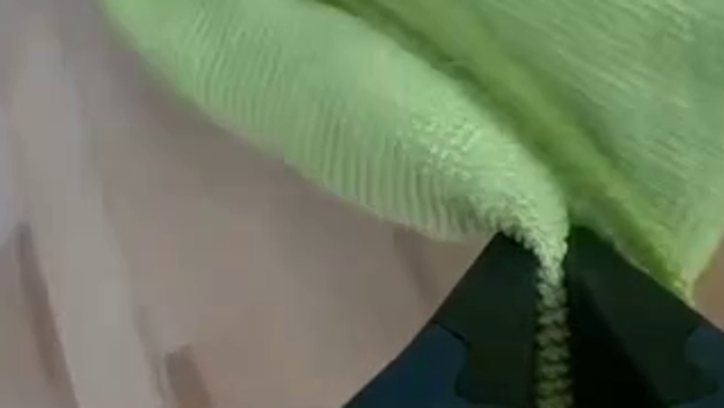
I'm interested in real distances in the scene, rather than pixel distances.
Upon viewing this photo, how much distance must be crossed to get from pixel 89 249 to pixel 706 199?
0.603ft

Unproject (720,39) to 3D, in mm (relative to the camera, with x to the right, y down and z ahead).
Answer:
(55, -25, 105)

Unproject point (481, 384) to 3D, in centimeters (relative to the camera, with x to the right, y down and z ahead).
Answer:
(1.0, 1.5, 6.3)

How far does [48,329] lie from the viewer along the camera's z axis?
0.254 metres

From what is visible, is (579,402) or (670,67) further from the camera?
(670,67)

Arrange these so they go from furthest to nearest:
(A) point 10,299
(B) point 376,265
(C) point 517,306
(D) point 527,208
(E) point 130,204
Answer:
(A) point 10,299
(E) point 130,204
(B) point 376,265
(D) point 527,208
(C) point 517,306

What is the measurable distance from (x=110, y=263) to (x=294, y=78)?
118 millimetres

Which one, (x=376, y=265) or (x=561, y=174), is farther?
(x=376, y=265)

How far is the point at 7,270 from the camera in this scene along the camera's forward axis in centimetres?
27.1

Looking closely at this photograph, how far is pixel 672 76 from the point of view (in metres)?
0.109

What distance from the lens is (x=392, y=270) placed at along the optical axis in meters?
0.154

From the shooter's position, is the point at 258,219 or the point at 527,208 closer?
the point at 527,208

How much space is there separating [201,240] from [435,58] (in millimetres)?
92

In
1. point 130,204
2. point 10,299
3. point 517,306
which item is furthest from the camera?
point 10,299

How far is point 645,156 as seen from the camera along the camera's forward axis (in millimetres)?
111

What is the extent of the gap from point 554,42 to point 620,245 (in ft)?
0.114

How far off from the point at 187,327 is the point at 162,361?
16 millimetres

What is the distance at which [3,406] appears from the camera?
0.275 metres

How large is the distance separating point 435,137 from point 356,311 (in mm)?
61

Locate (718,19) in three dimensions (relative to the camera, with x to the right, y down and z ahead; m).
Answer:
(0.055, -0.028, 0.105)

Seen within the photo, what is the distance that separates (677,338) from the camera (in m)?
0.069

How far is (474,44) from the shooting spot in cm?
12.6

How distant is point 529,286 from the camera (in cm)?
8.4
